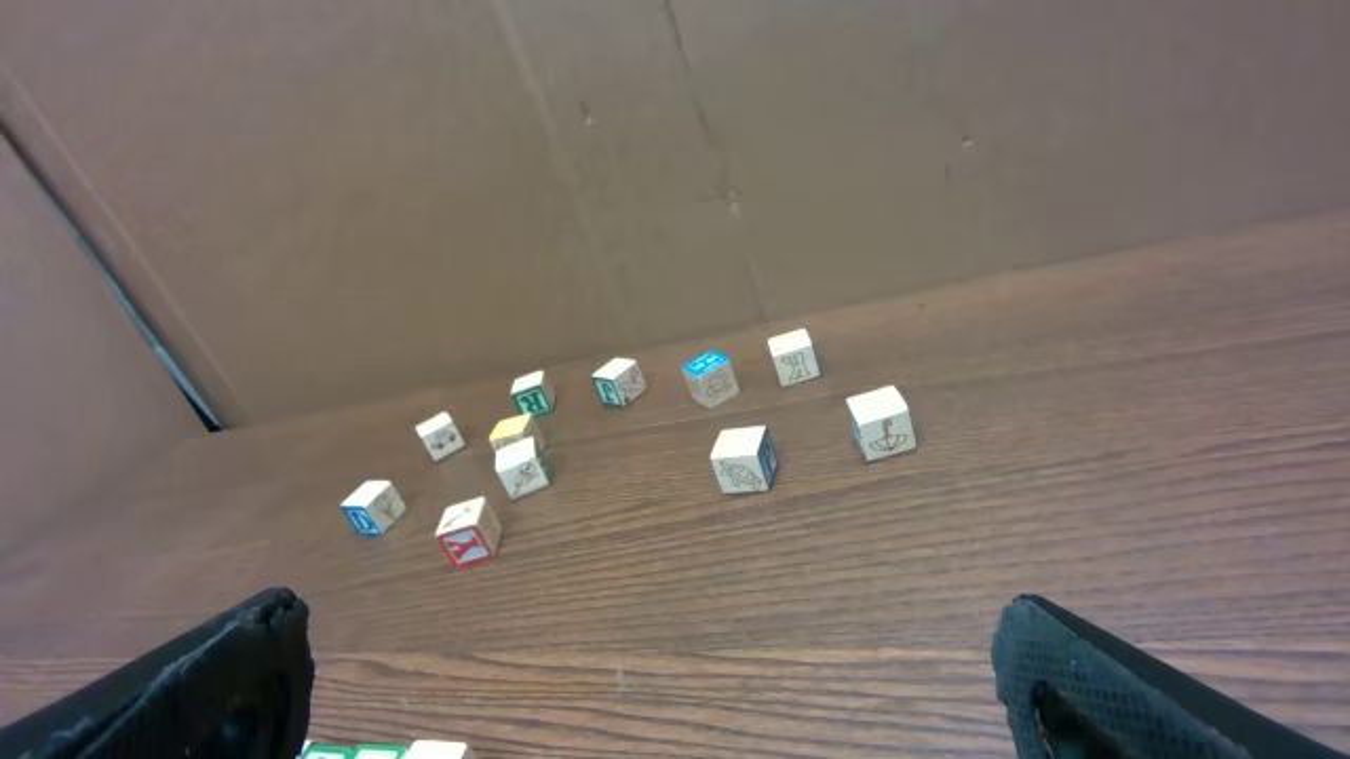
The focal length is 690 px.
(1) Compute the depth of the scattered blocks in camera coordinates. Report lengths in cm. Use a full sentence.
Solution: The distance between the lens and the scattered blocks is 40.8cm.
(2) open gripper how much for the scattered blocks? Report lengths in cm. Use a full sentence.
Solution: To grasp the scattered blocks, the gripper must open about 3.8cm.
